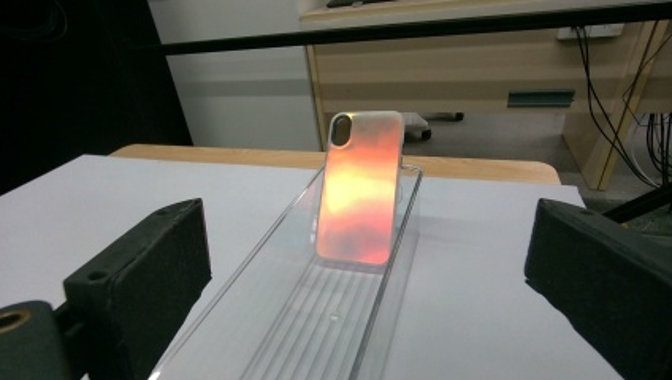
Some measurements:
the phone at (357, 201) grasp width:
7 cm.
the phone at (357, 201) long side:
14 cm.
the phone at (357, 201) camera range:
32 cm.
